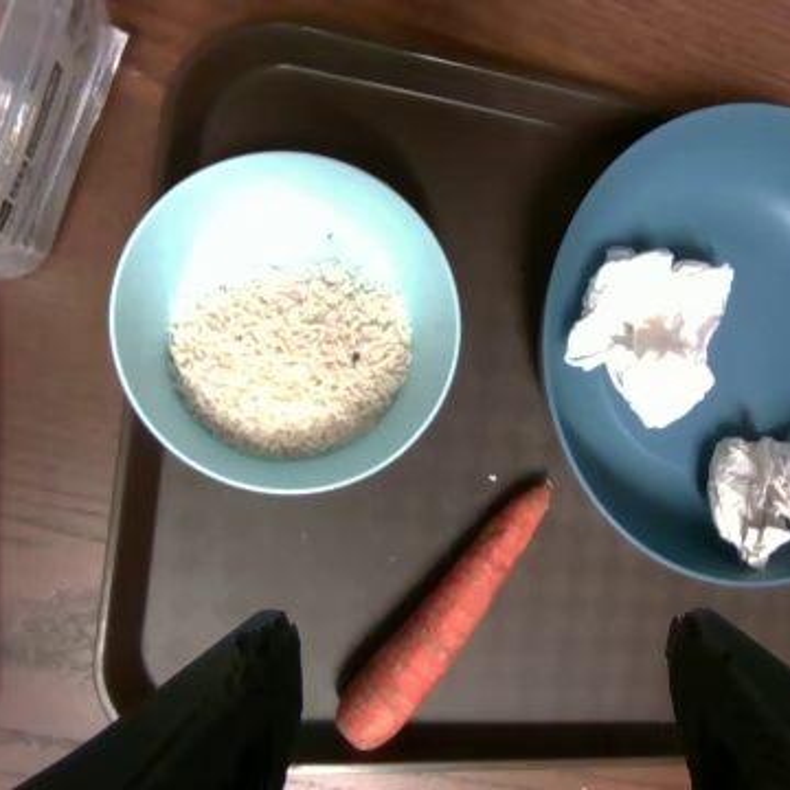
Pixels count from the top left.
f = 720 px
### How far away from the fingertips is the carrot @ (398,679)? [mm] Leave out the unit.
205

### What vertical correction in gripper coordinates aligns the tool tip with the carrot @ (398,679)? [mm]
down by 153

